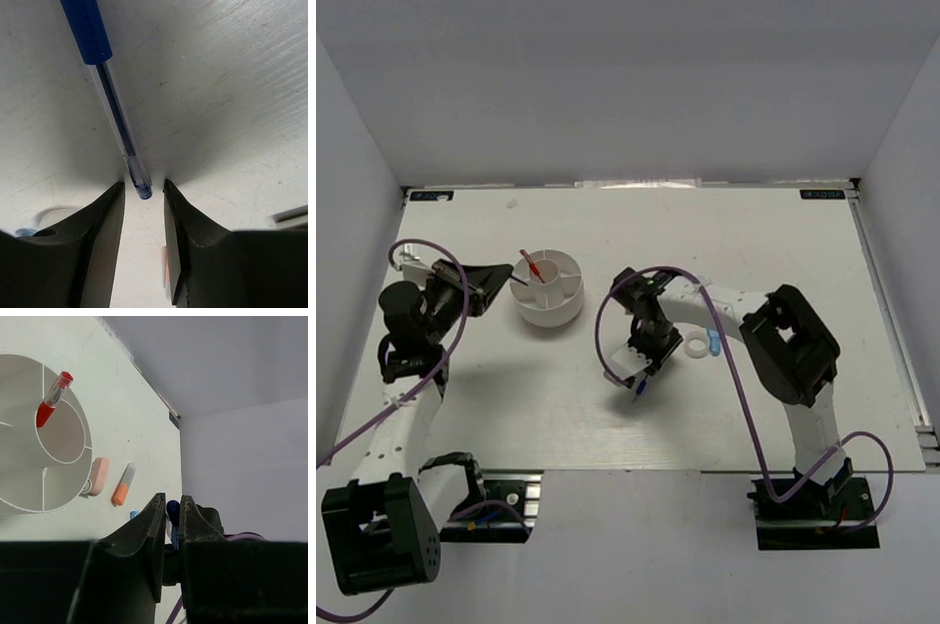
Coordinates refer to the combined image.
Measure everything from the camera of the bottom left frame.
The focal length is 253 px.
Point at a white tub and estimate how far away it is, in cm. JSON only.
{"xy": [8, 454], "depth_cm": 22.1}
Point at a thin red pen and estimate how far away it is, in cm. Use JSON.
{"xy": [53, 396], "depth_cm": 20.0}
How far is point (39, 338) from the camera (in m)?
0.369
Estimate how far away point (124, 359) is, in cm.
61.8
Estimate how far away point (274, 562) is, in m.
0.033
